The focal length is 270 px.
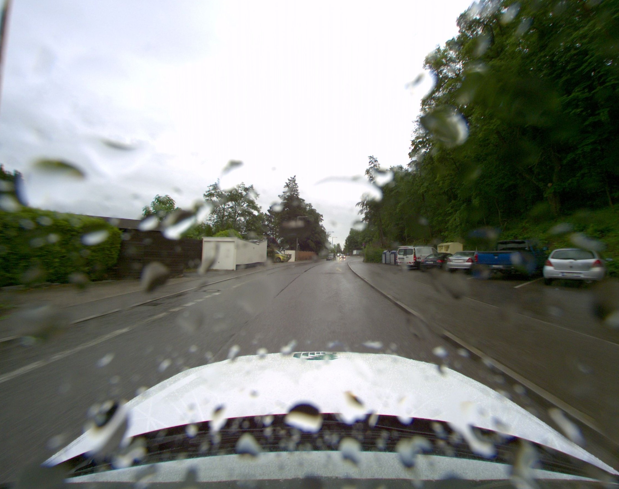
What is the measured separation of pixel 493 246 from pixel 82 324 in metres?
17.4

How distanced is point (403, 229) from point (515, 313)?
40.5m

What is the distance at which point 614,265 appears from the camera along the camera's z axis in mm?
11999

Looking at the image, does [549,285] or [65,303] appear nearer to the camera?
[65,303]

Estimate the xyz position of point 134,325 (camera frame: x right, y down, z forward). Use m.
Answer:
(-3.68, 1.68, 5.60)

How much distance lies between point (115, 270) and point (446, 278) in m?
16.6

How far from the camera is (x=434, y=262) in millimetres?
18215

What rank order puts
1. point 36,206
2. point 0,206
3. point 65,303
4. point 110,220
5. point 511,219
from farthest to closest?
point 511,219
point 110,220
point 36,206
point 0,206
point 65,303

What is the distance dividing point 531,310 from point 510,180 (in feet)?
76.1

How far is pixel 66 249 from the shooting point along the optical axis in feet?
33.4

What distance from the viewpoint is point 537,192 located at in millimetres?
23106

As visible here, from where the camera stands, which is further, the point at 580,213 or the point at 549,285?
the point at 580,213

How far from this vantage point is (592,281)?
9796 mm

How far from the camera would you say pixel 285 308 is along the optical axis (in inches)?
283

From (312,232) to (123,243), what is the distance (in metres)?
55.0

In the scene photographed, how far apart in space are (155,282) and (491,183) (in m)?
30.2

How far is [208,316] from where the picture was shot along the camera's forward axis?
20.5 feet

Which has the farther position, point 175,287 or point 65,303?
point 175,287

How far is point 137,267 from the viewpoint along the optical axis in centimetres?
1387

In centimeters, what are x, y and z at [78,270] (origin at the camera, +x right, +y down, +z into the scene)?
(-938, 107, 1091)

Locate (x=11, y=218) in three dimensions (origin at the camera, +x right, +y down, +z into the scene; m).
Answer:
(-8.98, -0.75, 8.15)

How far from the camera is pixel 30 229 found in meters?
8.86

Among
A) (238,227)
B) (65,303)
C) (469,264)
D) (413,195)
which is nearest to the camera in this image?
(65,303)
